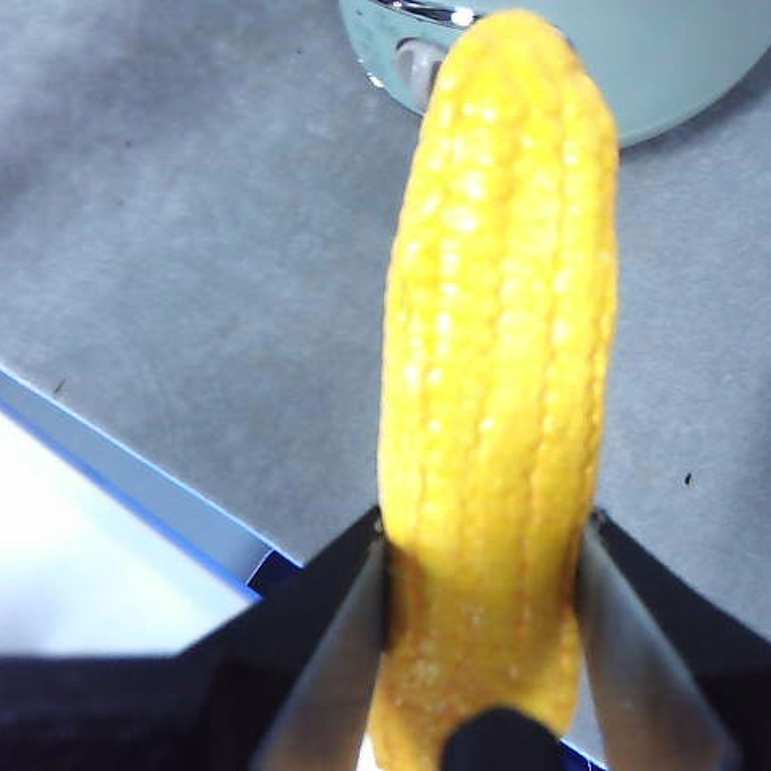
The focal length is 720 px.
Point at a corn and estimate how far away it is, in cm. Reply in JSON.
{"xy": [500, 312], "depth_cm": 11.0}
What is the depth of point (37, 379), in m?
0.41
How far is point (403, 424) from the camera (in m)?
0.12
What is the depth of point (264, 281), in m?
0.41
